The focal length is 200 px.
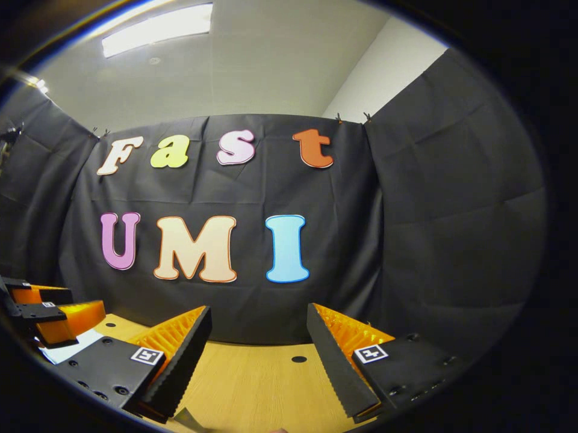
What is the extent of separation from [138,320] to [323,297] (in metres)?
0.86

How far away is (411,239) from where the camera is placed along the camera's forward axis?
73.7cm

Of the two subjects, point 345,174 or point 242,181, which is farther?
point 345,174

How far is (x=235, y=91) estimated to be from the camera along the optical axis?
6.361ft

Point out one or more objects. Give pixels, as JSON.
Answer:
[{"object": "table", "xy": [248, 385]}]

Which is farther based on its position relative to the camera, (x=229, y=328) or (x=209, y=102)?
(x=209, y=102)

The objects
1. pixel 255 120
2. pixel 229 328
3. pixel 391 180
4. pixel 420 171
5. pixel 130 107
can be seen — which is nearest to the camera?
pixel 229 328

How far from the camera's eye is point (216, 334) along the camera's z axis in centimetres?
61.8

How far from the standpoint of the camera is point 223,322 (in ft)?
2.09

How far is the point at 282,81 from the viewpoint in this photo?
1.84 metres

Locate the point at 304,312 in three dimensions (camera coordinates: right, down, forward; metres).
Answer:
(0.077, 0.444, 0.701)

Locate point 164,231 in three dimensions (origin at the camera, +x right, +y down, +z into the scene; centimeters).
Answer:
(-53.4, 7.3, 70.0)

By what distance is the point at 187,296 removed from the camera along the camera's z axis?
64.2 centimetres

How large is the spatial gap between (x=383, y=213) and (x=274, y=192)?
0.58m

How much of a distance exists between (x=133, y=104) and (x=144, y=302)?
301.3cm

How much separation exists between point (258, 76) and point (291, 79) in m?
0.40

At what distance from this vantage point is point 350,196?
909 mm

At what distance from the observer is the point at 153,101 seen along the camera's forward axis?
174.7 cm
